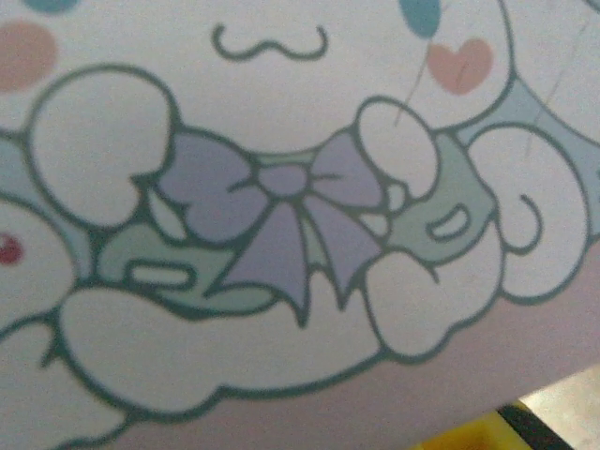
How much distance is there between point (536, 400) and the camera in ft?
0.53

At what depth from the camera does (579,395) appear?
0.569 ft
